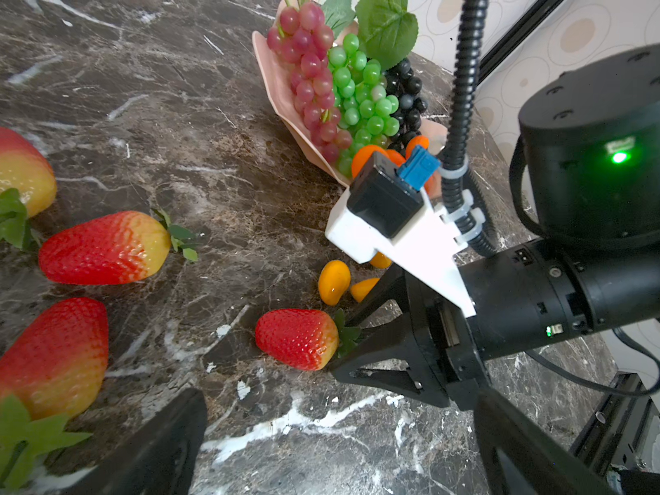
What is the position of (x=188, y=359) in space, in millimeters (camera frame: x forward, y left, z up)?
(181, 90, -67)

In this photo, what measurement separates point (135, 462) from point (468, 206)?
6.25 inches

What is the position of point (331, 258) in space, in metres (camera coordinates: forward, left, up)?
(0.269, -0.001, -0.010)

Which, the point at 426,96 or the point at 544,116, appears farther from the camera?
the point at 426,96

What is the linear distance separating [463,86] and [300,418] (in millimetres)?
211

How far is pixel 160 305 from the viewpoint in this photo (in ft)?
0.61

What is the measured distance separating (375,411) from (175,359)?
15.7cm

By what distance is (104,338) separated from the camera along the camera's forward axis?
0.493 feet

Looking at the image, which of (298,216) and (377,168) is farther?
(298,216)

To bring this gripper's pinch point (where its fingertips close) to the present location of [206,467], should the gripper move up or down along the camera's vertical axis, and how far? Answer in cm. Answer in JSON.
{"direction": "down", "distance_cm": 6.9}

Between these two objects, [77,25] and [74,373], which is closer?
[74,373]

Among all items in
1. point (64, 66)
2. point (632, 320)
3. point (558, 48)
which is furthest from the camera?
point (558, 48)

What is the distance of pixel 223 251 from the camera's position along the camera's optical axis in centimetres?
22.0

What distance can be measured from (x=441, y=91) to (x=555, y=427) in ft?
1.97

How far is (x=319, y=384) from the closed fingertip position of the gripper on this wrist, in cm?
13.1

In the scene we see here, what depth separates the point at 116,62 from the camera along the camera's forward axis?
0.24 meters

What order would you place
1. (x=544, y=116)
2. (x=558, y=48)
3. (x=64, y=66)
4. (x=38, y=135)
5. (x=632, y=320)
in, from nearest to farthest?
(x=544, y=116), (x=632, y=320), (x=38, y=135), (x=64, y=66), (x=558, y=48)

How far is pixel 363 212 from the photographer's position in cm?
13.9

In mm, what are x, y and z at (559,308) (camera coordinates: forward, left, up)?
(141, -120, -30)

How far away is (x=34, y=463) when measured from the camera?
135 mm

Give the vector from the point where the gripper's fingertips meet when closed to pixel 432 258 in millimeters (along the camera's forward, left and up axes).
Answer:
(56, -54, 45)

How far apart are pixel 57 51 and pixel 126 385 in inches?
9.44

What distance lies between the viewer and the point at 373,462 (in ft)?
0.69

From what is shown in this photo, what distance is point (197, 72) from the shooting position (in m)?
0.28

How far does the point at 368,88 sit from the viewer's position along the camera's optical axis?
1.043ft

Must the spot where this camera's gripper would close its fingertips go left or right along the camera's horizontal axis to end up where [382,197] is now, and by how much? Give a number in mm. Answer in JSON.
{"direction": "right", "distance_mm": 23}

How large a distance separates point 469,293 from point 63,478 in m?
0.23
